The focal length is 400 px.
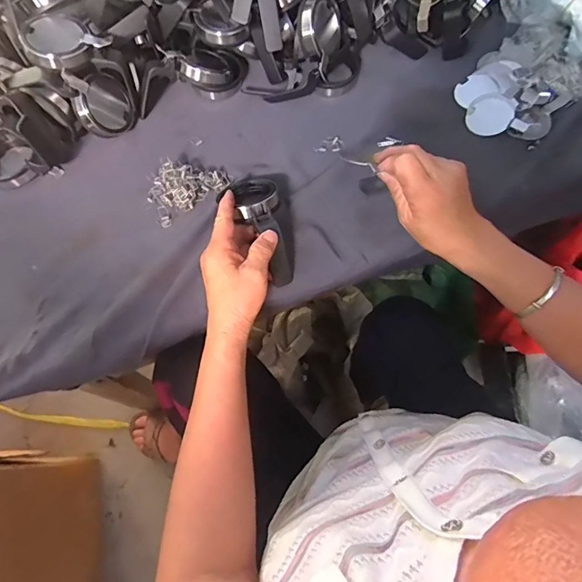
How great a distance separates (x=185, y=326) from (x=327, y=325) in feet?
1.259

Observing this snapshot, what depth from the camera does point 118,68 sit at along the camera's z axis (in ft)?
1.529

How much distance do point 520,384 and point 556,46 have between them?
21.81 inches

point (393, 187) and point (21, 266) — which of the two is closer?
point (393, 187)

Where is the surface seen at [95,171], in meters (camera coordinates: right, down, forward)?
(-0.241, -0.148, 0.493)

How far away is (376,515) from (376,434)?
12.5 centimetres

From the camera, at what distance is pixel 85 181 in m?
0.493

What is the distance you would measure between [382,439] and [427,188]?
0.247 meters

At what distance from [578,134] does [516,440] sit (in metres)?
0.423

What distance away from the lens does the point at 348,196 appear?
48.3 cm

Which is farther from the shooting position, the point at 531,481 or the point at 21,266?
the point at 21,266

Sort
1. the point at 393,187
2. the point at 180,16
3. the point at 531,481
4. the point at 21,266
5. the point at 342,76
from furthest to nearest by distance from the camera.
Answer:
the point at 342,76
the point at 180,16
the point at 21,266
the point at 393,187
the point at 531,481

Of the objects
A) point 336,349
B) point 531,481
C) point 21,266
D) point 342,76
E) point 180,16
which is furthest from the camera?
point 336,349

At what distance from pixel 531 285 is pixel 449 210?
115 mm

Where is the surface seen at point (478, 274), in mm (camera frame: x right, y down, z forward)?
(187, -16, 398)

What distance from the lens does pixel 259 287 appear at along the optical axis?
37.6 centimetres

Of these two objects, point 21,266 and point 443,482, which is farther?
point 21,266

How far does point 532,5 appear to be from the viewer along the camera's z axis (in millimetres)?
565

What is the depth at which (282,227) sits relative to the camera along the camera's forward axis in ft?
1.496

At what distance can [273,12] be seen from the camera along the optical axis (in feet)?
1.560

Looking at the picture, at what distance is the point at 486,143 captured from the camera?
1.714ft

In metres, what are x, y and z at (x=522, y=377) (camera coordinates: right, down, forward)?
(0.433, 0.163, 0.749)

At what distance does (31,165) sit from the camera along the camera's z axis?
47.6 cm
